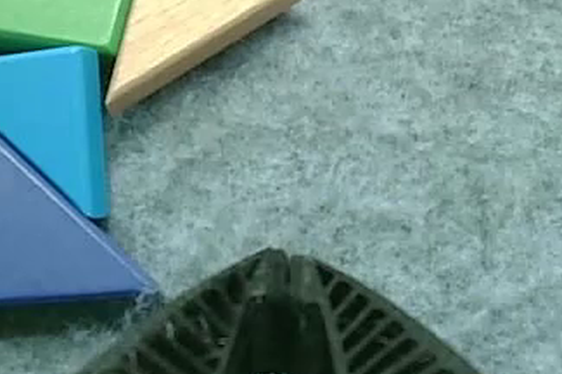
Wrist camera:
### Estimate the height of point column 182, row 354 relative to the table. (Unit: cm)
5.7 centimeters

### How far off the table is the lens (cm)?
16.1 centimeters

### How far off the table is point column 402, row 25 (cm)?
0.0 centimeters

